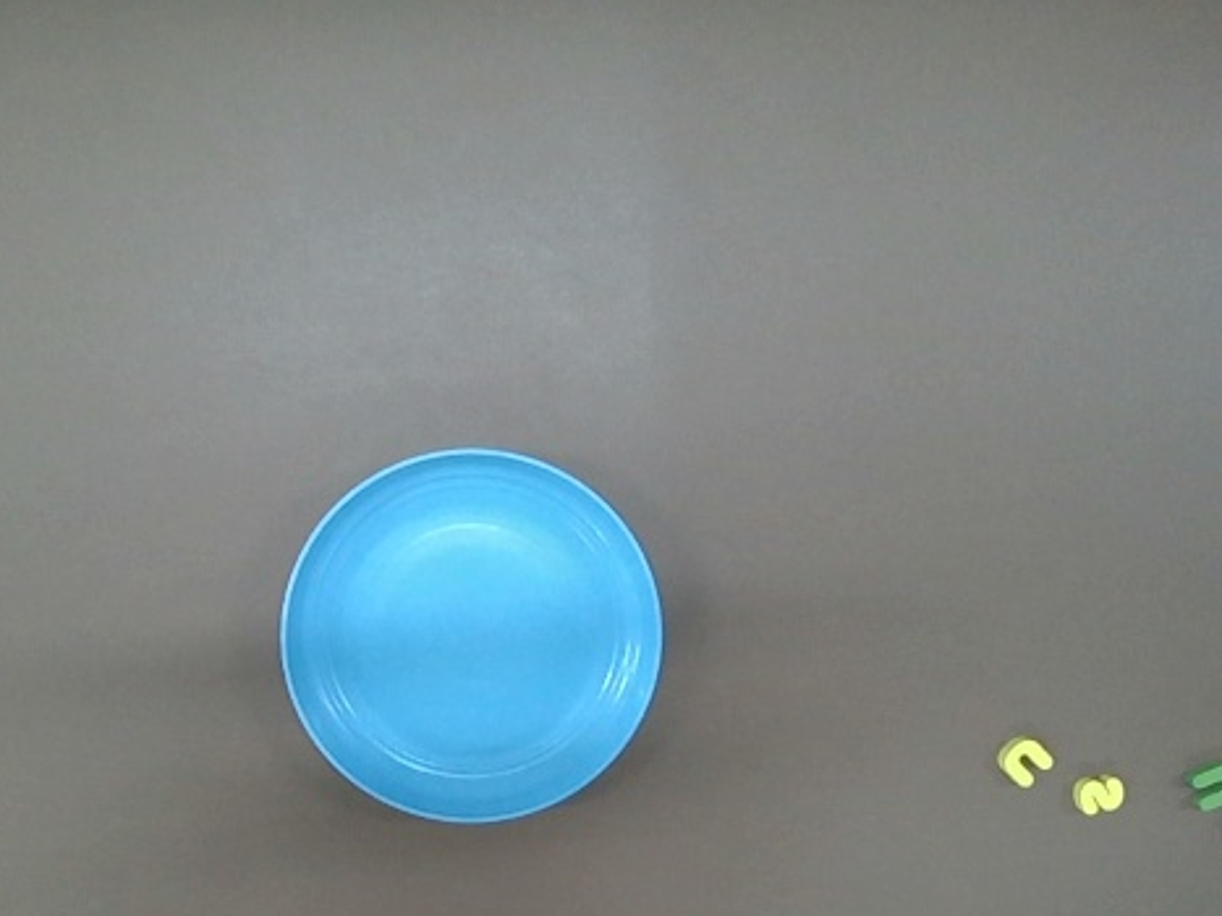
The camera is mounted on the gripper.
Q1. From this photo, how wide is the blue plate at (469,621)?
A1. 0.197 m

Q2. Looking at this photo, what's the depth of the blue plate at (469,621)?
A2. That's 0.543 m.

